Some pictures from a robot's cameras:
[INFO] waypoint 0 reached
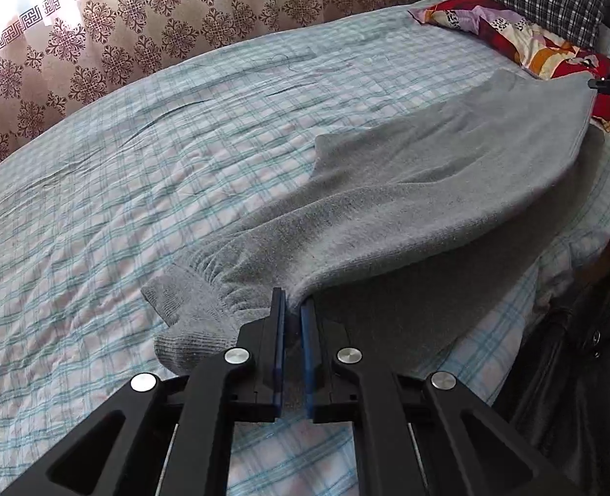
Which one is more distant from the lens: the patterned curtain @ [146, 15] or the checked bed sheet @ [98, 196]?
the patterned curtain

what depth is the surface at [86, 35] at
18.7 inches

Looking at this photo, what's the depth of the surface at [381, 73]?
19.3 inches

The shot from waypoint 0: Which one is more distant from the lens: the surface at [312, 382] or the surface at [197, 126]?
the surface at [197, 126]

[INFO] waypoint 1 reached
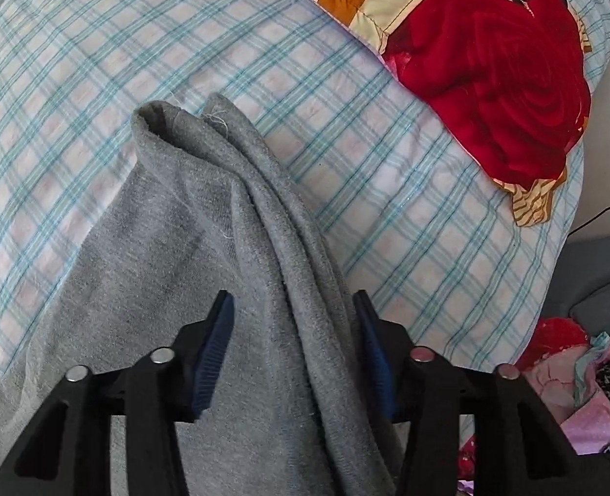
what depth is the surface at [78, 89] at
5.8 inches

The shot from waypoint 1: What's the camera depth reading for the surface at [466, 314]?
7.7 inches

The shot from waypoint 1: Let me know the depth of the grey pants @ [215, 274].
6.2 inches

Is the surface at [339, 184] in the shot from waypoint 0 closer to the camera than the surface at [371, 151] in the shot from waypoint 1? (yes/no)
no

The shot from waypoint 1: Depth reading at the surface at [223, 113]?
6.0 inches

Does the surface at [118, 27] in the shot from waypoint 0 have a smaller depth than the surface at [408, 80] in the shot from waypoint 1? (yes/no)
no

